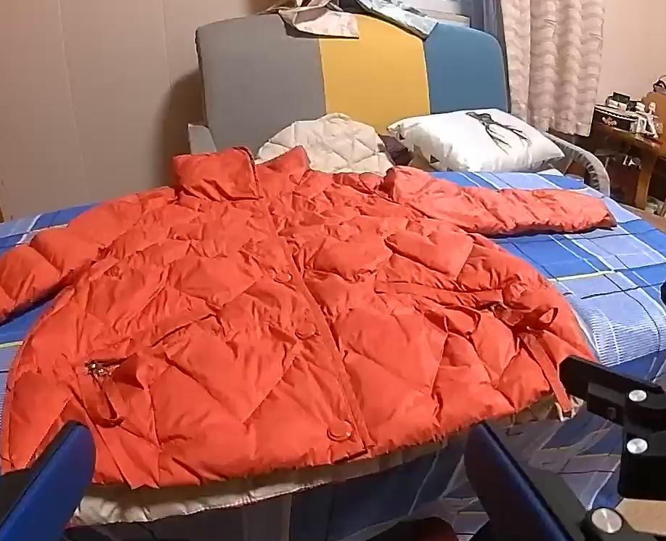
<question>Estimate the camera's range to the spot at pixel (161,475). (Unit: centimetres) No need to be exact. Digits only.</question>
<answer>26</answer>
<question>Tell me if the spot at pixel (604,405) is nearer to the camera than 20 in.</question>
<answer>yes</answer>
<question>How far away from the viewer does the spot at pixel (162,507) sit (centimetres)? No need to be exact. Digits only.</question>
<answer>28</answer>
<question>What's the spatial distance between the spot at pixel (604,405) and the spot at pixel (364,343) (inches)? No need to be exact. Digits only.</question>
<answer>9</answer>
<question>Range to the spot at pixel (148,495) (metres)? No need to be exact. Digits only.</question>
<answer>0.27</answer>
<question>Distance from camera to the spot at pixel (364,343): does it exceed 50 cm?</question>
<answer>no</answer>
